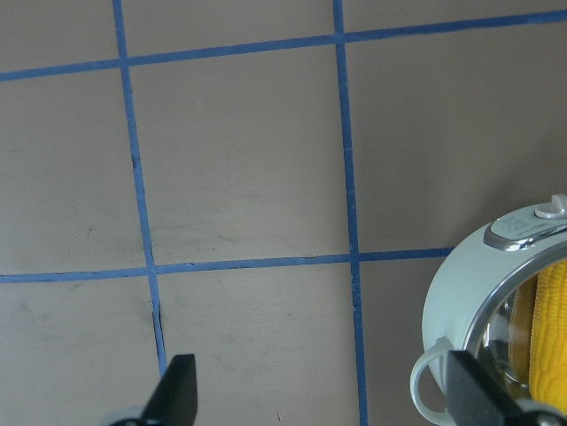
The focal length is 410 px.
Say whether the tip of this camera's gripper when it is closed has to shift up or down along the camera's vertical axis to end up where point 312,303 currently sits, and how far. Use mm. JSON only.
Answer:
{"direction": "down", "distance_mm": 47}

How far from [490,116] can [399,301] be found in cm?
22.3

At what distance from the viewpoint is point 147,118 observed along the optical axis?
1.520ft

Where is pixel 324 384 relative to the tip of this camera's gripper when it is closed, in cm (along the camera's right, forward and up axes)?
(3.3, 32.7, -14.7)

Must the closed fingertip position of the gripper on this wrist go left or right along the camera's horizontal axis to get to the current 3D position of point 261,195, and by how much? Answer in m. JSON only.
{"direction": "left", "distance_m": 0.041}

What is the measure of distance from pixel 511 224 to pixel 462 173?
92mm

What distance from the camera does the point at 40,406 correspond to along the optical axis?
0.526 m

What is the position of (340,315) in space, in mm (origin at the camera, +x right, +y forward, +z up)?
(62, 475, -119)

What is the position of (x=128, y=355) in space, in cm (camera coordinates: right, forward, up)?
(-19.7, 50.5, -17.6)

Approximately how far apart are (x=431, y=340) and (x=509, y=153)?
21.4 centimetres

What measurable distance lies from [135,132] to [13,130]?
0.148 meters

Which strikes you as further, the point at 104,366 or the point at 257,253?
the point at 104,366

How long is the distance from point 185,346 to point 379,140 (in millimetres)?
332

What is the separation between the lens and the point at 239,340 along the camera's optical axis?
490 millimetres

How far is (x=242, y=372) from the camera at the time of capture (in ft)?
1.623

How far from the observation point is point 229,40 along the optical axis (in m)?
0.444

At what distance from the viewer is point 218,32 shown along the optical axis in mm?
444

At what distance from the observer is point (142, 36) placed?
45.2 centimetres

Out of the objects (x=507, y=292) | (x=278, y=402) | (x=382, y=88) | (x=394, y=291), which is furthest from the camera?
(x=278, y=402)

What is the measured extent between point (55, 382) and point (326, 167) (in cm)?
43.6

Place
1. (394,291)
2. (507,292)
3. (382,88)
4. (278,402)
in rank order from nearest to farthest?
1. (507,292)
2. (382,88)
3. (394,291)
4. (278,402)

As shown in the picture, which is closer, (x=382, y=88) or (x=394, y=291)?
(x=382, y=88)

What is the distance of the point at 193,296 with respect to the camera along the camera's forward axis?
48.7 centimetres

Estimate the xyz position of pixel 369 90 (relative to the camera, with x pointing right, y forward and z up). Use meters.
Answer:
(0.088, 0.439, 0.131)

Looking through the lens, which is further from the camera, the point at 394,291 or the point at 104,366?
the point at 104,366

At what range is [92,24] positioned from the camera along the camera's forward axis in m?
0.454

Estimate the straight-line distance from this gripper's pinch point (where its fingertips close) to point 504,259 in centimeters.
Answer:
24.6
